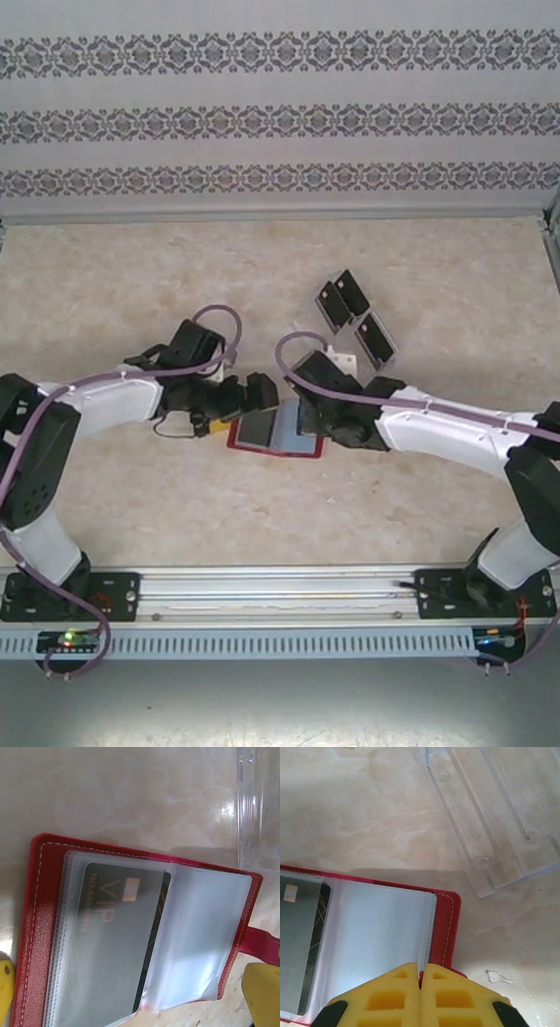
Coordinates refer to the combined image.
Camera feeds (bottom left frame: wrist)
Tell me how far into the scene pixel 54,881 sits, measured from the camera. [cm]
8.3 centimeters
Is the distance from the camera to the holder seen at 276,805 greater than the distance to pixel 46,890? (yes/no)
Yes
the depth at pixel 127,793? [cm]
10.4 centimeters
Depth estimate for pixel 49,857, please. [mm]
81 millimeters
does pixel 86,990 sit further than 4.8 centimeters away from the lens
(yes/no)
Yes
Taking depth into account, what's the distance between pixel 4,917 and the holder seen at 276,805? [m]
0.227 meters
